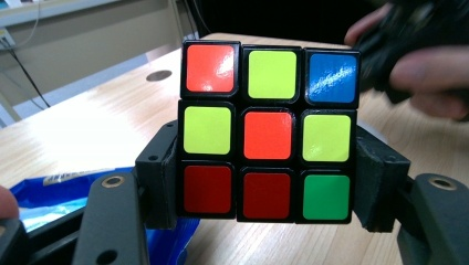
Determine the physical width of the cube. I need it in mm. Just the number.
58

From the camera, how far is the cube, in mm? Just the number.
79

